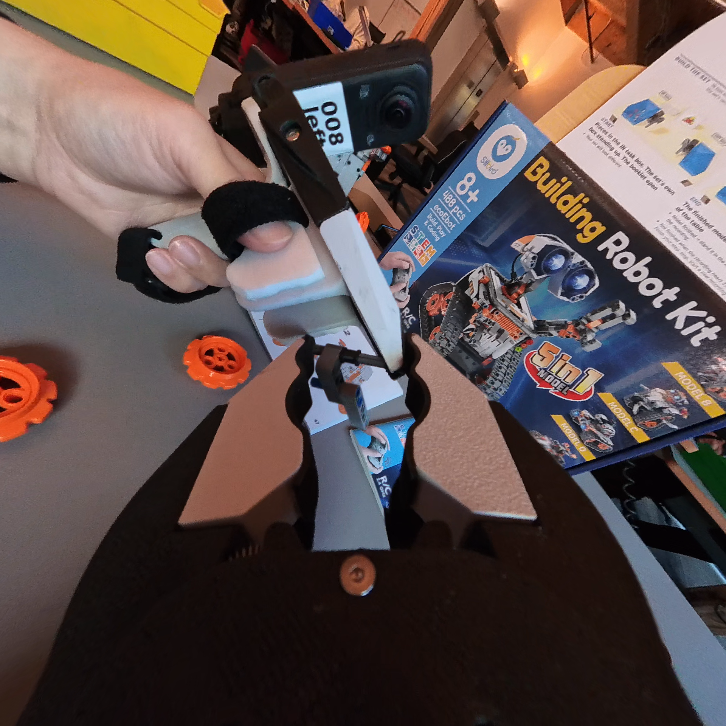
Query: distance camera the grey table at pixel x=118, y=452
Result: 14.7 centimetres
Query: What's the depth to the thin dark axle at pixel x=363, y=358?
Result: 12.9 centimetres
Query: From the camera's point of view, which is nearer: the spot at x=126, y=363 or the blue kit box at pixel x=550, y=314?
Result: The spot at x=126, y=363
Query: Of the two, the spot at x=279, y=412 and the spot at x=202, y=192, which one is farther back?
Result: The spot at x=202, y=192
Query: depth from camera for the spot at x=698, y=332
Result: 22.1 centimetres
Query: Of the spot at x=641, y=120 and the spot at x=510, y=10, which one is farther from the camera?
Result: The spot at x=510, y=10
